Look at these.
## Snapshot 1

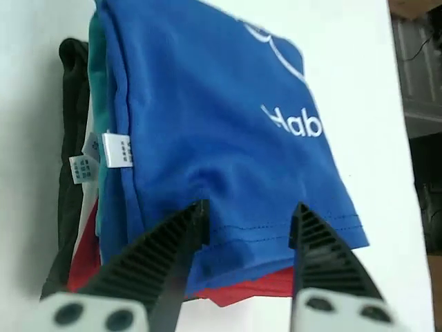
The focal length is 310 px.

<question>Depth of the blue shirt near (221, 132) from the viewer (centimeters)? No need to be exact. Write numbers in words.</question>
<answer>Seventeen centimetres</answer>
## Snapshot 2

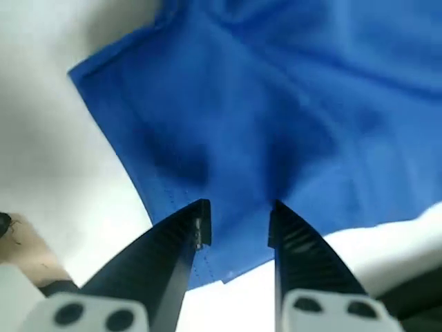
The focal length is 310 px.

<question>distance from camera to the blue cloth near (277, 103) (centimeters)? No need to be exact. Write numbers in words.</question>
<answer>Twelve centimetres</answer>
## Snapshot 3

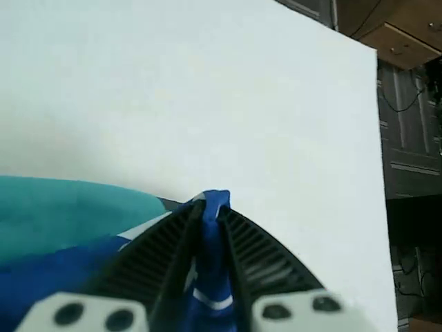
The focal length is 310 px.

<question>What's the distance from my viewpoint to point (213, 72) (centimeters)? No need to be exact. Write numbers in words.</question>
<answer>Twenty-six centimetres</answer>
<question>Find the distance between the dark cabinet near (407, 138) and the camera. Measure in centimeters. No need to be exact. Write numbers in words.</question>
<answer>One hundred fifty-four centimetres</answer>
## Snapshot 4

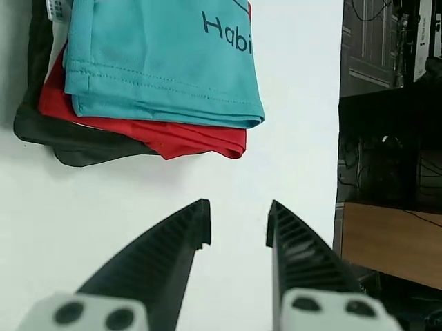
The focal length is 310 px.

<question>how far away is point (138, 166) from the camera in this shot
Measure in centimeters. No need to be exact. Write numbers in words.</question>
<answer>Twenty-six centimetres</answer>
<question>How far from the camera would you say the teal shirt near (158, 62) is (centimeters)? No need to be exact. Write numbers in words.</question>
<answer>Twenty centimetres</answer>
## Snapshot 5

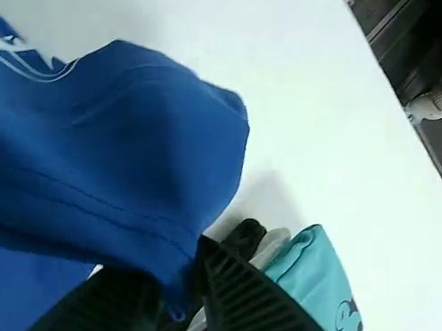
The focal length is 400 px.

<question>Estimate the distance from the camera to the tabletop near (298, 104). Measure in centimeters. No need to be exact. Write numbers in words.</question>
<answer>Thirty-eight centimetres</answer>
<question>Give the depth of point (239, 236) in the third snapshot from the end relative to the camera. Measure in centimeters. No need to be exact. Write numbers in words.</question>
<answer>Eleven centimetres</answer>
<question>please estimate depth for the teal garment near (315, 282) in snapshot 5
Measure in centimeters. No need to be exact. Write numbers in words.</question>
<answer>Thirty-one centimetres</answer>
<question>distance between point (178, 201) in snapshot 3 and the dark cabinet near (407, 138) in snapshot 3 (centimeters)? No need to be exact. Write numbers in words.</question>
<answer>One hundred sixty-two centimetres</answer>
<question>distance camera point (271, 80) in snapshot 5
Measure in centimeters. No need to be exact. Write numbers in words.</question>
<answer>Thirty-seven centimetres</answer>
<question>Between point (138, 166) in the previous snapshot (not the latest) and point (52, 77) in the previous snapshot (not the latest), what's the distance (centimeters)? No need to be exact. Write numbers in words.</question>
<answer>Ten centimetres</answer>
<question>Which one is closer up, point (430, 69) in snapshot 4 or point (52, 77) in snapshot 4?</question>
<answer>Point (52, 77) in snapshot 4</answer>
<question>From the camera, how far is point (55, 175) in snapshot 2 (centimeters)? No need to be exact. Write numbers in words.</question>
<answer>Thirteen centimetres</answer>
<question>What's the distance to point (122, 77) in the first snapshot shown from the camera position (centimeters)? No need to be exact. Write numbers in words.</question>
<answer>Fourteen centimetres</answer>
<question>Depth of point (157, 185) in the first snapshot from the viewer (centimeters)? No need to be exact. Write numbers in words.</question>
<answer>Fourteen centimetres</answer>
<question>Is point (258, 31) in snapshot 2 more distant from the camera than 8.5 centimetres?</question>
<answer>Yes</answer>
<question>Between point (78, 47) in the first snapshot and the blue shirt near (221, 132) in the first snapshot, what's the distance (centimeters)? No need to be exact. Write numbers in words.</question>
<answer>Eleven centimetres</answer>
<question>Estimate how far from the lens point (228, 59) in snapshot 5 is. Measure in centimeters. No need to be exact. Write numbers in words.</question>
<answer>Thirty-five centimetres</answer>
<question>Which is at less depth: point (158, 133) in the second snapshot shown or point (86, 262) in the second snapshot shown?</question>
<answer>Point (158, 133) in the second snapshot shown</answer>
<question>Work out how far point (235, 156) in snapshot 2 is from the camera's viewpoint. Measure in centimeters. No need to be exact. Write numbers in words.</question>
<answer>Thirteen centimetres</answer>
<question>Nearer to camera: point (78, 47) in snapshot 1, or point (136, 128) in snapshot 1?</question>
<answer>Point (136, 128) in snapshot 1</answer>
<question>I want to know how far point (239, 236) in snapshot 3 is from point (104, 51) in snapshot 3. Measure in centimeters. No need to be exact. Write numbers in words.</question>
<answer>Seventeen centimetres</answer>
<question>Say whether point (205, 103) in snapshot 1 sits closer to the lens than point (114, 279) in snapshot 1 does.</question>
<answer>No</answer>
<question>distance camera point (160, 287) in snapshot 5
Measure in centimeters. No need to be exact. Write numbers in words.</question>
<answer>Eleven centimetres</answer>
